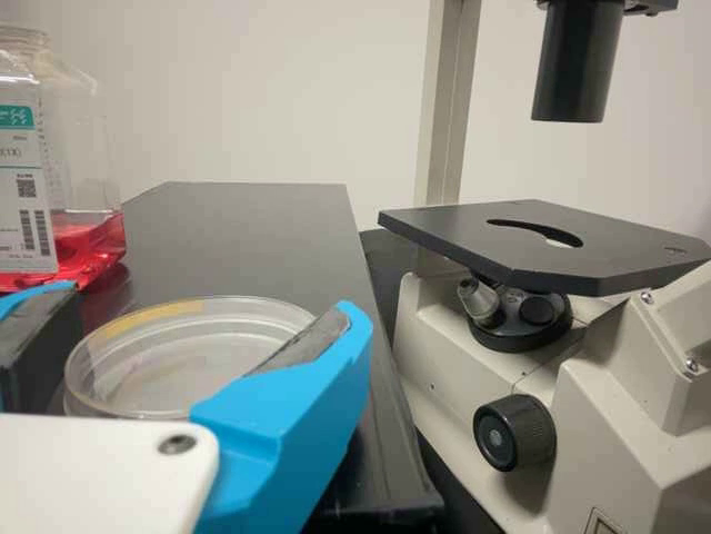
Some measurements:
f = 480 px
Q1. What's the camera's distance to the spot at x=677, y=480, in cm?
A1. 24.1 centimeters

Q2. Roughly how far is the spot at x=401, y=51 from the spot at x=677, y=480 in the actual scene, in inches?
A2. 38.9 inches

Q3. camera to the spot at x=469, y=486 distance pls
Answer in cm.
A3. 34.7 centimeters

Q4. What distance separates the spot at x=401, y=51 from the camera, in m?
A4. 1.048 meters

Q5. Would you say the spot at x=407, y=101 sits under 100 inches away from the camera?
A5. yep

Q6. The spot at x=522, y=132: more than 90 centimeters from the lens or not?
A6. yep

